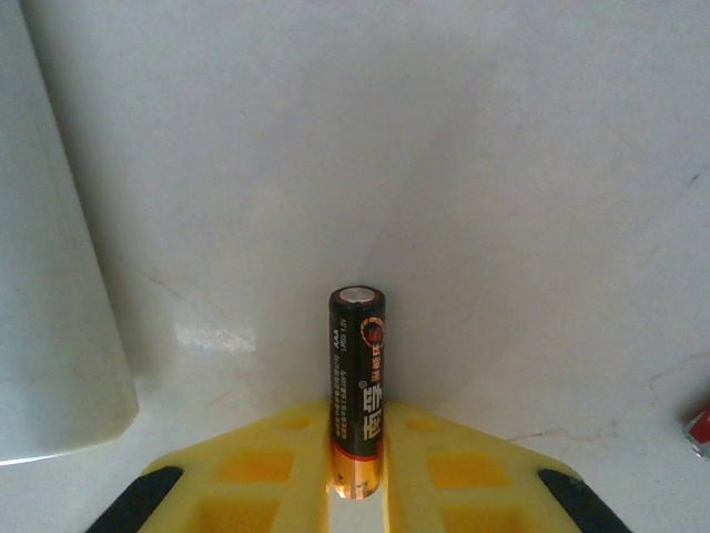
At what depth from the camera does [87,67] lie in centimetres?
7.2

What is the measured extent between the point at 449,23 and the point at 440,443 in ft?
0.218

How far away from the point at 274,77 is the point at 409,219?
3.3 cm

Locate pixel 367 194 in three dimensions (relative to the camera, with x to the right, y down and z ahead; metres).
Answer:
(0.003, -0.012, 0.076)

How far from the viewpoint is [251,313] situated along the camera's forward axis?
0.085 metres

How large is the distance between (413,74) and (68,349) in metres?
0.073

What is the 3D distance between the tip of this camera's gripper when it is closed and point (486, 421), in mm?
27

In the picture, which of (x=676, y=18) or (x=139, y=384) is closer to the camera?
(x=676, y=18)

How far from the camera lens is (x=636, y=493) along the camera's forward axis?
0.094 m

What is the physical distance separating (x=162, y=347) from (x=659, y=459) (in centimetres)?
10.6

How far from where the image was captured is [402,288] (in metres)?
0.081

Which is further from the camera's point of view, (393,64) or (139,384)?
(139,384)

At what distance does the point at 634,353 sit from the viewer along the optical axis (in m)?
0.083

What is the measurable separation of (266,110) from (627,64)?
0.057 meters

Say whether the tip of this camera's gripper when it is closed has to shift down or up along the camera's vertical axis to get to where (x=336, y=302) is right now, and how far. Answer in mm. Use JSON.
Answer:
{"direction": "up", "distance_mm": 27}

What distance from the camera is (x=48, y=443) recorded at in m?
0.073

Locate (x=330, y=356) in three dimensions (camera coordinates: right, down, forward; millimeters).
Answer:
(-4, 17, 81)

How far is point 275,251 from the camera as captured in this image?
0.264 feet

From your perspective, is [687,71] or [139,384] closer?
[687,71]

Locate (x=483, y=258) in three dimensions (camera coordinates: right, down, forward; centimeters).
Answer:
(2.3, -0.2, 7.8)

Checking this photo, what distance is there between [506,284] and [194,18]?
6.9 cm

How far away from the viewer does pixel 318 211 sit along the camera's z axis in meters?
0.077

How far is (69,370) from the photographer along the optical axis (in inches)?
2.88

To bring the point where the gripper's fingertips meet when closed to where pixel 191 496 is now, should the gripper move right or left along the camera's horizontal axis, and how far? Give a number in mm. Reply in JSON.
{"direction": "left", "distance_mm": 23}

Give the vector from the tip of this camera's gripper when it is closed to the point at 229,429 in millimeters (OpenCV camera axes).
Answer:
(-28, 2, 0)
